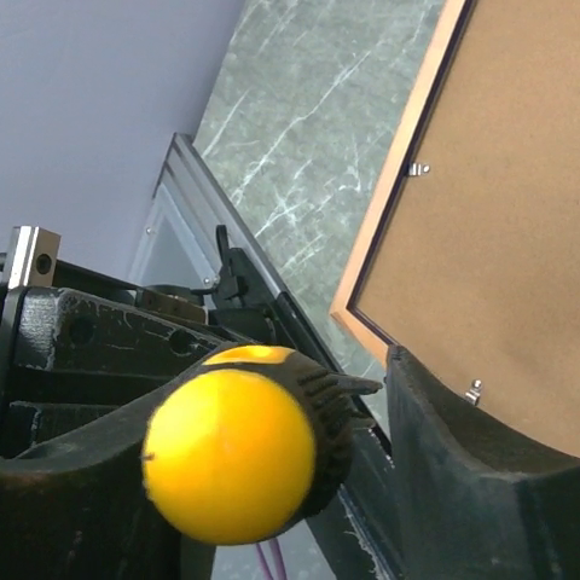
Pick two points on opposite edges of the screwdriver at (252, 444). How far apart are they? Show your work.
True size ≈ 2.7 cm
Edges: (215, 544), (288, 350)
Size in pixels = √((288 - 215)² + (544 - 350)²) = 207 px
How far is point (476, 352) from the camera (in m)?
0.326
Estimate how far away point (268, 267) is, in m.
0.492
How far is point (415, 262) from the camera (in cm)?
36.0
